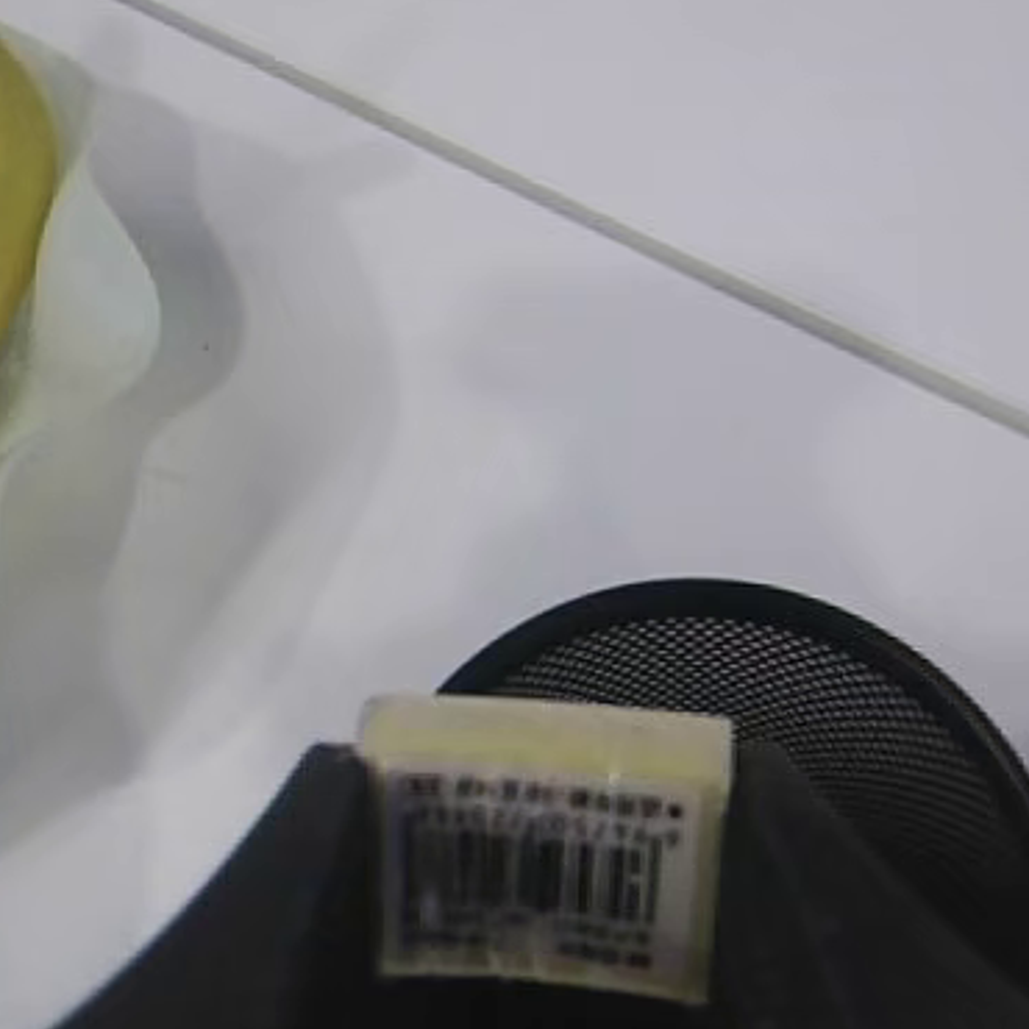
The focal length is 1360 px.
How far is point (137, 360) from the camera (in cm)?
27.3
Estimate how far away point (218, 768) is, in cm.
28.0
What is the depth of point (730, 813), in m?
0.104
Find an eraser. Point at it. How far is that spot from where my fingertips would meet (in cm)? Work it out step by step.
Where the fingertips would meet: at (534, 783), depth: about 12.1 cm
Eraser: at (549, 844), depth: about 11.1 cm
Ahead = object depth - fingertip depth = 11.1 - 12.1 = -1.0 cm
Right of the fingertips: about 0.1 cm
Down from the fingertips: about 0.3 cm
Straight-line distance = sqrt(ahead^2 + right^2 + down^2) = sqrt((-1.0)^2 + 0.1^2 + 0.3^2) = 1.0 cm
